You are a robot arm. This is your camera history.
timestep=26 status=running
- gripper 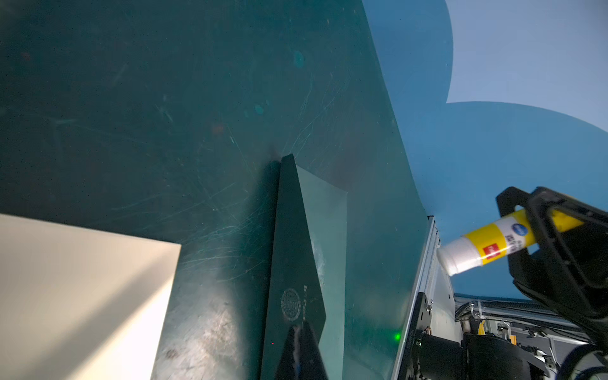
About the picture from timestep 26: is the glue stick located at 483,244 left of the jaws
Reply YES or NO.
NO.

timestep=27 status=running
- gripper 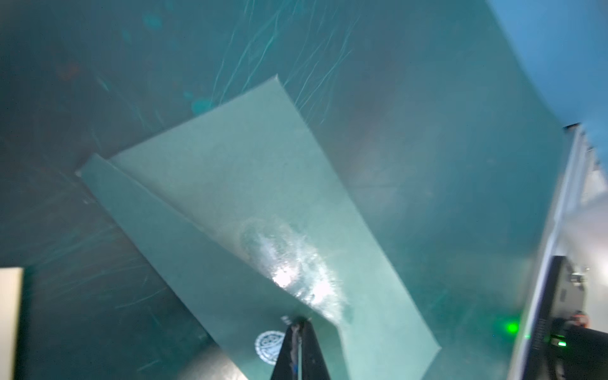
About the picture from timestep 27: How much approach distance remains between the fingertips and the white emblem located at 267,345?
About 0.9 cm, forward only.

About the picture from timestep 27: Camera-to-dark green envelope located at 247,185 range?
Depth: 11.9 cm.

